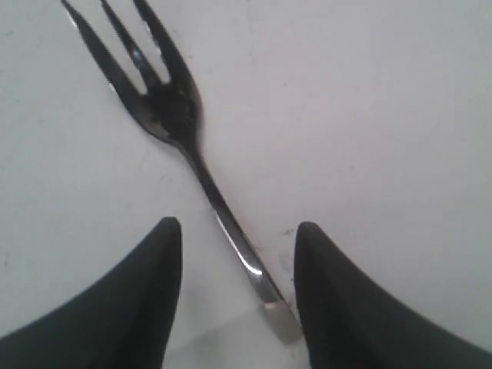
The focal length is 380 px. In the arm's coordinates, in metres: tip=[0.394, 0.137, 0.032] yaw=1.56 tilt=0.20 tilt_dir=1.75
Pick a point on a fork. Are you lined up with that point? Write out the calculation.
Fork: at (173, 107)
Where the gripper would land: (230, 231)
Gap right in the image ≈ -0.020 m
Gap up in the image ≈ 0.047 m
Image right, in the arm's axes = (cos(yaw), sin(yaw)) = (cos(1.56), sin(1.56)) = (0.011, 1.000)
Image up, in the arm's axes = (-sin(yaw), cos(yaw)) = (-1.000, 0.011)
Move = gap right * image right + gap up * image up = -0.020 * (0.011, 1.000) + 0.047 * (-1.000, 0.011) = (-0.047, -0.019) m
New position = tip + move = (0.394, 0.137) + (-0.047, -0.019) = (0.347, 0.118) m
Distance to move = sqrt((-0.047)^2 + (-0.019)^2) = 0.051 m
Lined up (within 0.02 m)? 0.051 >= 0.02, so no
